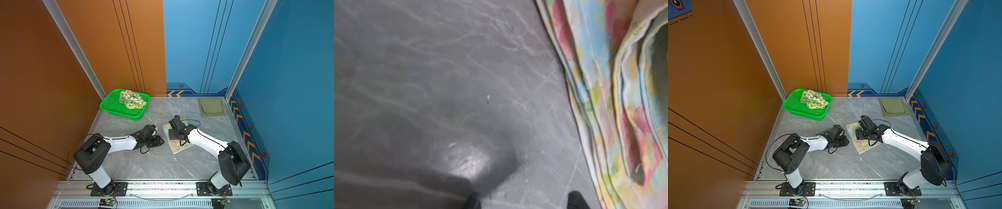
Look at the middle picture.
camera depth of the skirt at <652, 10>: 9.6 cm.
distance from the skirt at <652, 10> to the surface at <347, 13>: 11.7 cm.
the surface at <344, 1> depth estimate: 7.0 cm.
